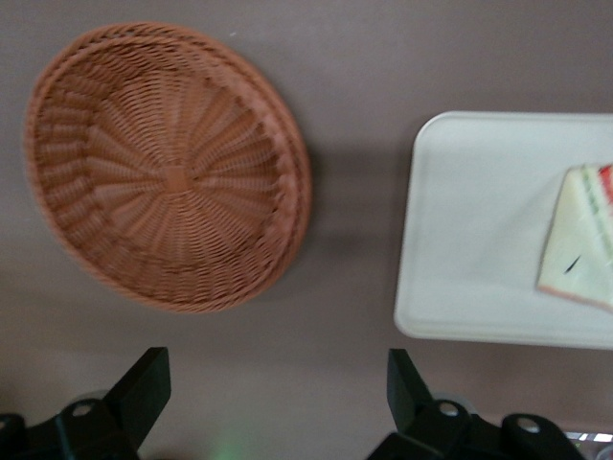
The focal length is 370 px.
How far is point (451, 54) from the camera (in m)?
0.35
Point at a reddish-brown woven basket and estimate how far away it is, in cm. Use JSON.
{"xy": [169, 162], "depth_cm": 40.7}
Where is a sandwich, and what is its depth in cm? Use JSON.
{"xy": [583, 236], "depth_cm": 40.4}
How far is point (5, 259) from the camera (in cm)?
48.7
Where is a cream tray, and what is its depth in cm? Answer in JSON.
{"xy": [468, 240], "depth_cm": 41.9}
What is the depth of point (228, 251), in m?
0.44
